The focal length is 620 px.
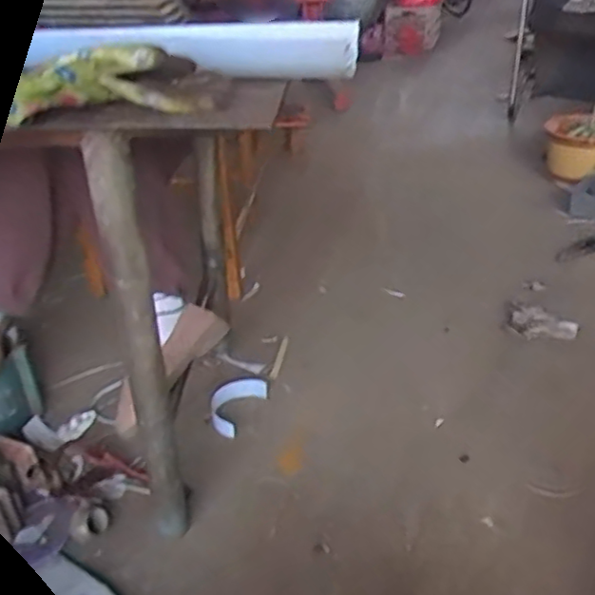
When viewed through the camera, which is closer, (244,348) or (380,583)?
(380,583)

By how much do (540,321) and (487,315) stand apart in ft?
1.741

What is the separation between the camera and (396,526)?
3.097 feet

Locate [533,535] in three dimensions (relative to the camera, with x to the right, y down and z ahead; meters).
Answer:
(0.347, 0.350, 0.915)

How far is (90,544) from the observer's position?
920mm

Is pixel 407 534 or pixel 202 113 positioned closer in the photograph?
pixel 202 113

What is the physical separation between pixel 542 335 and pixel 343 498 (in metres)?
0.605

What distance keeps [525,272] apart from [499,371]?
34.92 inches

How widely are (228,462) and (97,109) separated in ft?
2.264

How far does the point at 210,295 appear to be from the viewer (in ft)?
3.993

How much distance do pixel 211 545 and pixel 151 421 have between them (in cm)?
24.0

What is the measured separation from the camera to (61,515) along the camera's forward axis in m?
0.961

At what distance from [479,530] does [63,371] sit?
1.058 metres

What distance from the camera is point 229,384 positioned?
1.217 m

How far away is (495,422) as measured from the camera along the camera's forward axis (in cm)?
111.4

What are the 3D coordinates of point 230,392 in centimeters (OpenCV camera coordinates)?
(-13.1, 18.5, 121.6)

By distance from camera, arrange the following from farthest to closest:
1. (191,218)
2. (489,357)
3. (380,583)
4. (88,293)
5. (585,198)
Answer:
1. (585,198)
2. (88,293)
3. (191,218)
4. (489,357)
5. (380,583)

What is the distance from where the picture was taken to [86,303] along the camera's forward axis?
1.603m

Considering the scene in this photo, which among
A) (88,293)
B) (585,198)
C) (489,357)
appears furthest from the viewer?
(585,198)

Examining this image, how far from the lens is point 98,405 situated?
1236 millimetres

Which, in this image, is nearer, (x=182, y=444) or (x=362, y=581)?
(x=362, y=581)

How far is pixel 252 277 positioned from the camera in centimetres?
170.0

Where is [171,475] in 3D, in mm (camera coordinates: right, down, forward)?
(-179, 253, 883)
